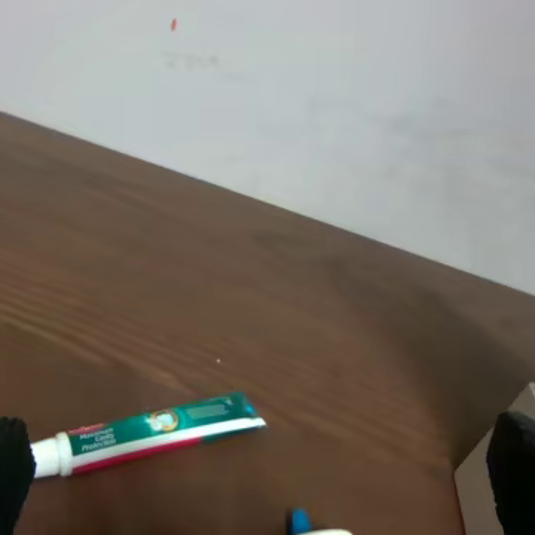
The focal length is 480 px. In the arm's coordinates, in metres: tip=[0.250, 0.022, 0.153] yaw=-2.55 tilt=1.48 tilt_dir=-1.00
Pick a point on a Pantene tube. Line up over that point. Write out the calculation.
Pantene tube: pixel (88, 448)
Spot straight below the gripper: below the picture
Error right in the picture ≈ -0.040 m
Error up in the picture ≈ 0.099 m
Picture right, in the arm's axes = (cos(yaw), sin(yaw)) = (cos(-2.55), sin(-2.55)) = (-0.830, -0.558)
Picture up, in the arm's axes = (-sin(yaw), cos(yaw)) = (0.558, -0.830)
Move = error right × picture right + error up × picture up = -0.040 × (-0.830, -0.558) + 0.099 × (0.558, -0.830) = (0.088, -0.060) m
Target = tip + move = (0.250, 0.022) + (0.088, -0.060) = (0.338, -0.038) m
Length of the move = √(0.088² + (-0.060)²) = 0.107 m
Lined up before the move (within 0.02 m)? 0.107 ≥ 0.02, so no
